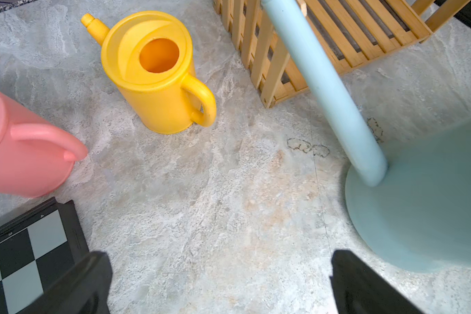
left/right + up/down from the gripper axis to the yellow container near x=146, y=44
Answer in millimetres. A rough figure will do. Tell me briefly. It's 76mm left and 54mm up.
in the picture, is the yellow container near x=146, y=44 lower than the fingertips No.
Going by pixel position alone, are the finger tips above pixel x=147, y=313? Yes.
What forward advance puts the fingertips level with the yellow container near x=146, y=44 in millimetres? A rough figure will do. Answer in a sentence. Ignoring sideways offset, the yellow container near x=146, y=44 is ahead of the fingertips along the approach axis by 191mm.
